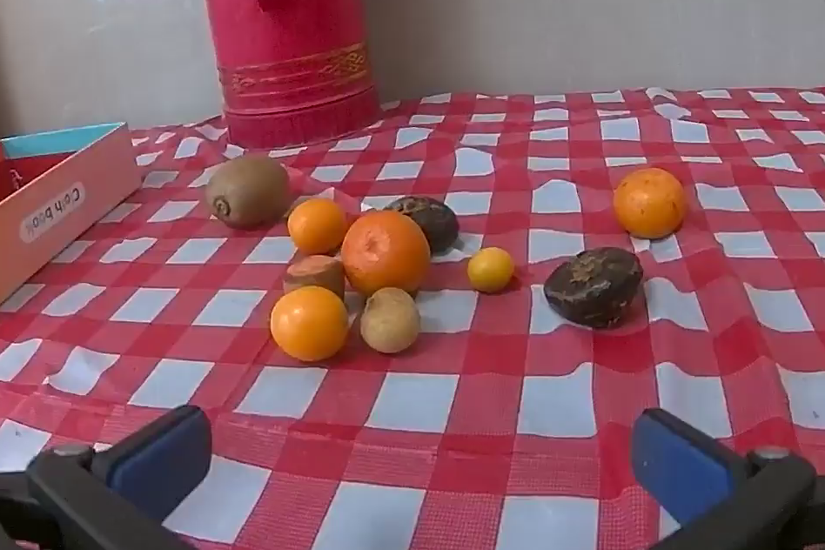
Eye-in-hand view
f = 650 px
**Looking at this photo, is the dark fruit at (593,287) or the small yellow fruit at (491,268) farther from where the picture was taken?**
small yellow fruit

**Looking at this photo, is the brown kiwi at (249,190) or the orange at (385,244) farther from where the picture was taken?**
brown kiwi

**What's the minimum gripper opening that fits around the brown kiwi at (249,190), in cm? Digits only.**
5.5

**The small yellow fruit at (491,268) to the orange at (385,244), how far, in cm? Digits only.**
5.0

